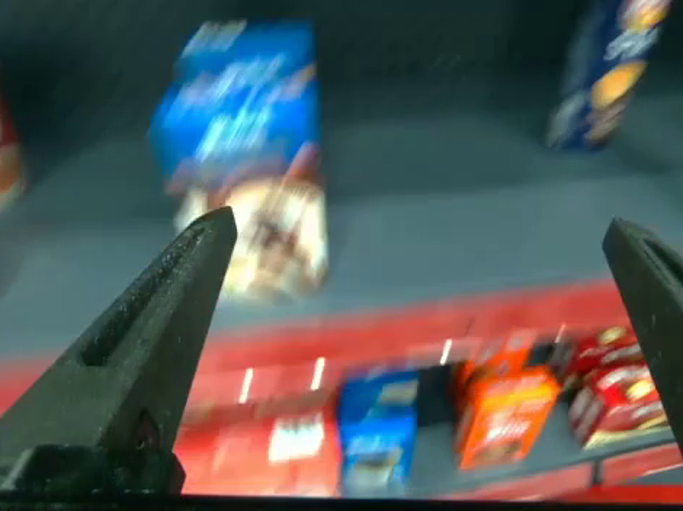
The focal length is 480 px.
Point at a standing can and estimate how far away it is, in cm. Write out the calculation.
Pixel: (609, 68)
Edge pixels: (570, 49), (638, 78)
Span in pixels = √((638 − 570)² + (78 − 49)²) = 74 px
Actual span ≈ 7.3 cm
Depth = focal length × actual span / span in pixels = 480 × 7.3 / 74 = 47.4 cm
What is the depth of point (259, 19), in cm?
47.0
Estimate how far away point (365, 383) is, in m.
0.600
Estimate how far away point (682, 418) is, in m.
0.094
